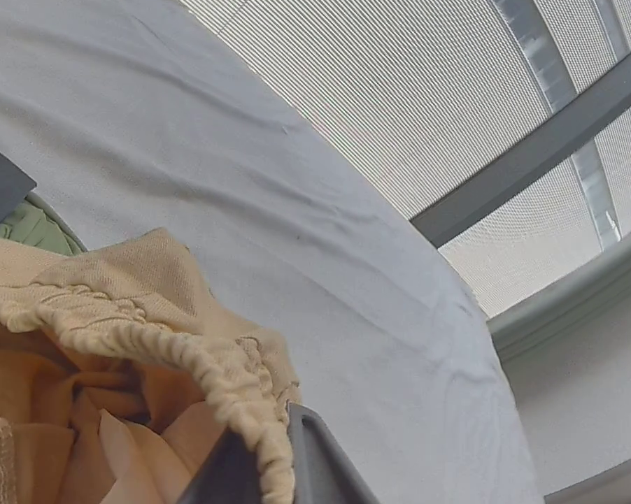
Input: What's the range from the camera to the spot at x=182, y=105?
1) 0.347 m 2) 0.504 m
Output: 2
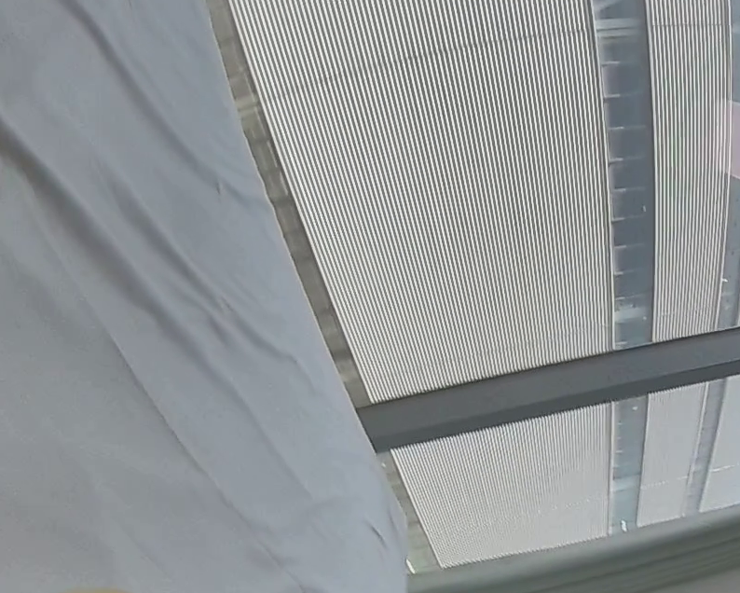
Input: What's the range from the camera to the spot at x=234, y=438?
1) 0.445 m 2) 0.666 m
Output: 2
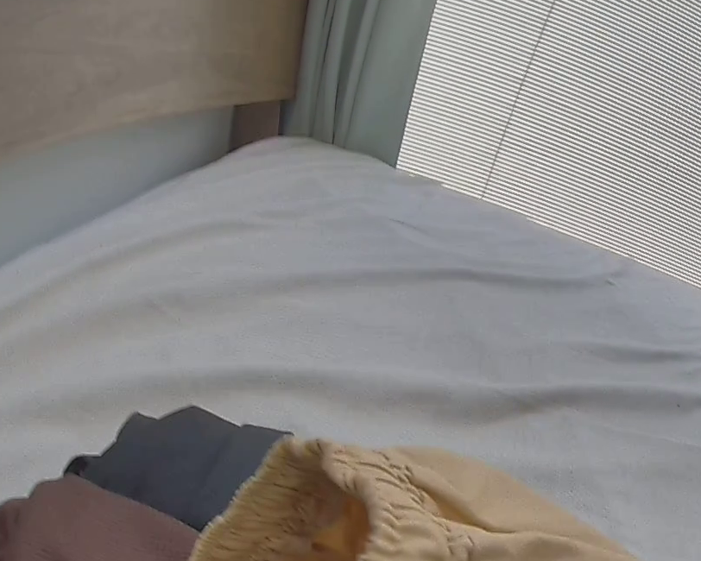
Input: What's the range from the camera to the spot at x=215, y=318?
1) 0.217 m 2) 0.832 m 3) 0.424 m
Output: 3
